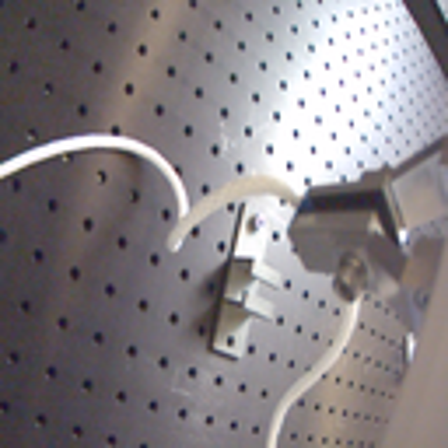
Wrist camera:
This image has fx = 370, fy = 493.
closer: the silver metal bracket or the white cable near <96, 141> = white cable
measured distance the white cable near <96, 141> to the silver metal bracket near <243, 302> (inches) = 5.0
